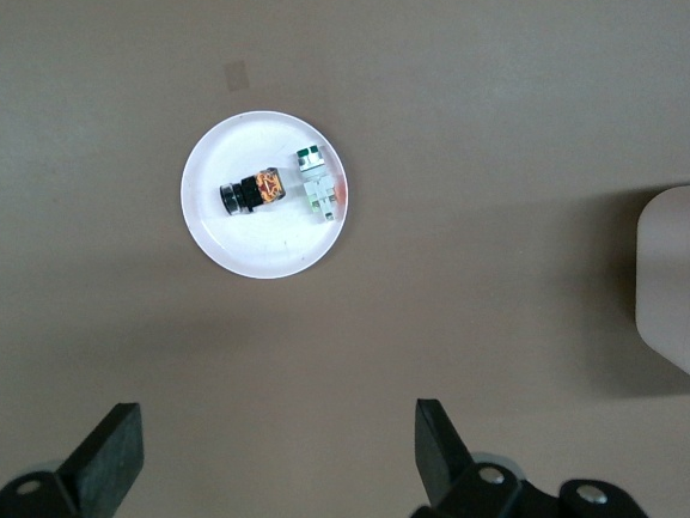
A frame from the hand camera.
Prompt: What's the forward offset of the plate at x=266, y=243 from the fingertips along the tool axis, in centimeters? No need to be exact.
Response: 38

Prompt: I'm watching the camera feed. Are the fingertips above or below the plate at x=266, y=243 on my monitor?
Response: below

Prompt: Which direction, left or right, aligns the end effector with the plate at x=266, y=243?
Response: left

